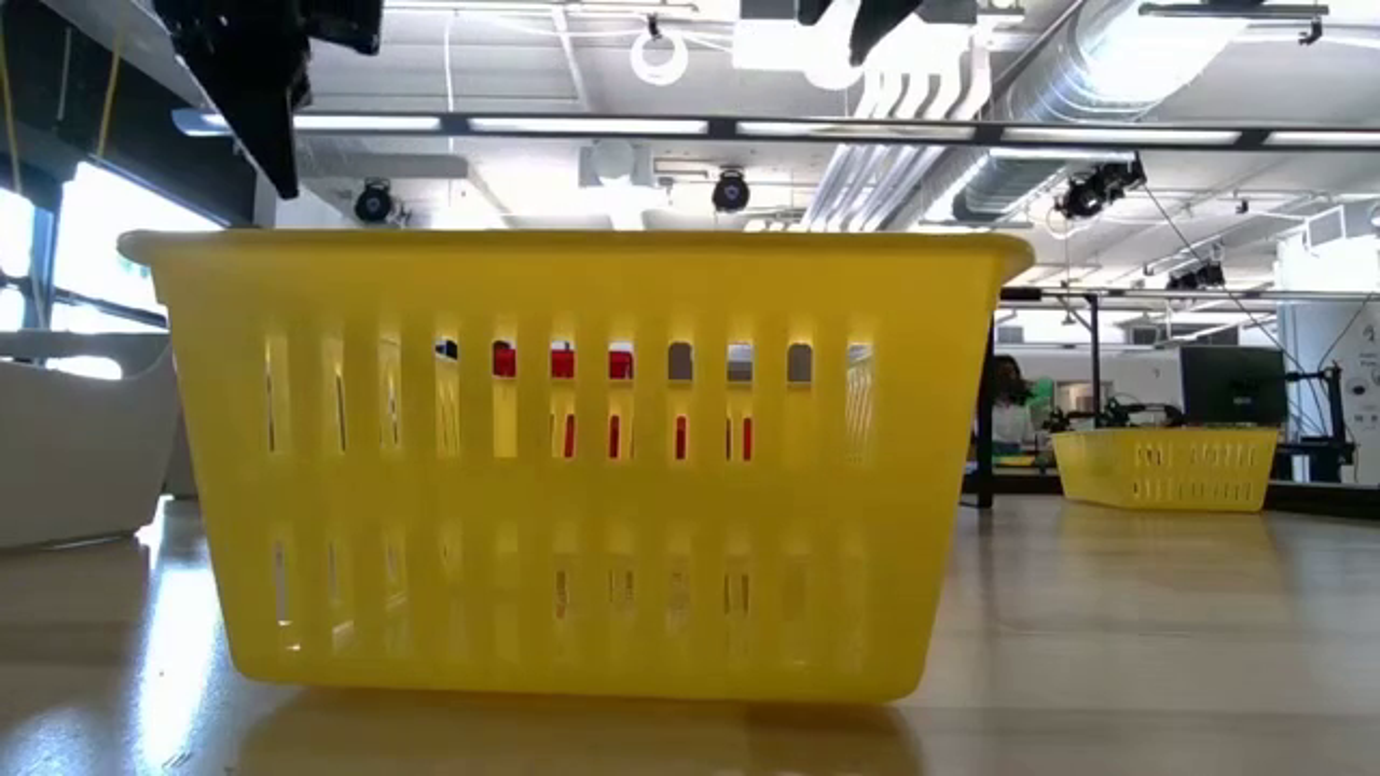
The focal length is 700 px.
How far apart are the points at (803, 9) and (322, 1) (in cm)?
28.7
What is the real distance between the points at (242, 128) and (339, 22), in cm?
8.9
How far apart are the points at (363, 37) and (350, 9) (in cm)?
2.3
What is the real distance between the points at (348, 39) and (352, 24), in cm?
3.2
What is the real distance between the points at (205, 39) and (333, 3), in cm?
7.9
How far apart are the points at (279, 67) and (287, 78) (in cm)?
0.7
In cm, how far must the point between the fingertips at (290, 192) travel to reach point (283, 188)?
1.5
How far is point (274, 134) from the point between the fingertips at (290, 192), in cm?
3.8
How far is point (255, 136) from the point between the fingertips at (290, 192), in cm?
3.9
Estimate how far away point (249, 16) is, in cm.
34.9
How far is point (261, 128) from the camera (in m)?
0.411
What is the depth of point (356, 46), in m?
0.464
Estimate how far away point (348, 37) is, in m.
0.451
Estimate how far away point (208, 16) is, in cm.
34.0
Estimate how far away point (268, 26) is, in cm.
39.0
